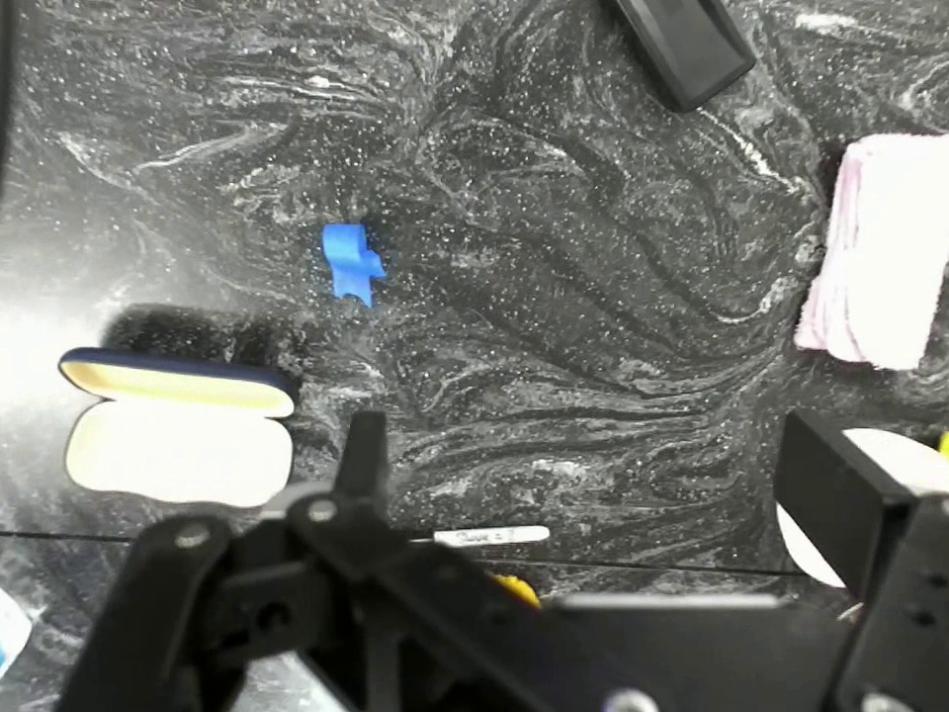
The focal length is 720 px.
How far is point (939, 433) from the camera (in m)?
0.53
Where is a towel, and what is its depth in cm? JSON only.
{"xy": [889, 248], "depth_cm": 44.8}
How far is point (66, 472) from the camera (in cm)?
49.9
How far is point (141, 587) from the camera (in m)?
0.10
